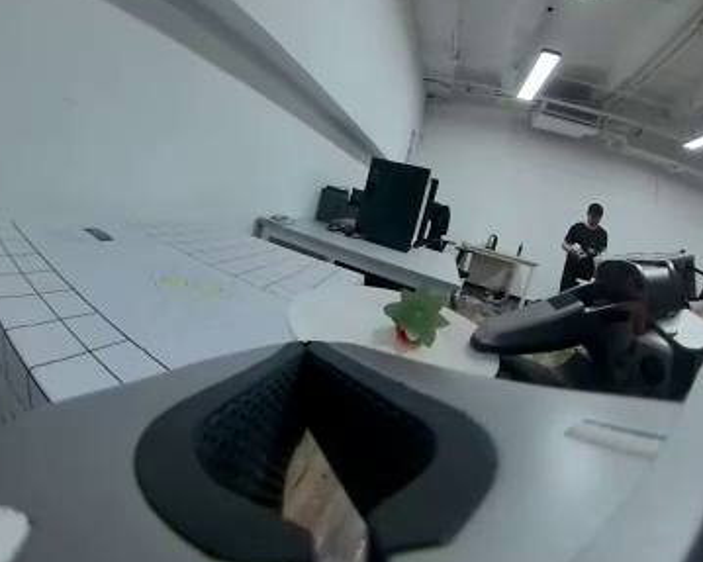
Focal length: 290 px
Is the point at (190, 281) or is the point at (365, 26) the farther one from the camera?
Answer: the point at (365, 26)
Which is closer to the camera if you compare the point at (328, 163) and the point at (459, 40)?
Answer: the point at (328, 163)
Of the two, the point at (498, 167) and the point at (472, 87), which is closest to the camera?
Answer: the point at (472, 87)
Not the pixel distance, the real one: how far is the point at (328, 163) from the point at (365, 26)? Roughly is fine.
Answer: 3 feet
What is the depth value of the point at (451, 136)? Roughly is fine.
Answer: 14 feet
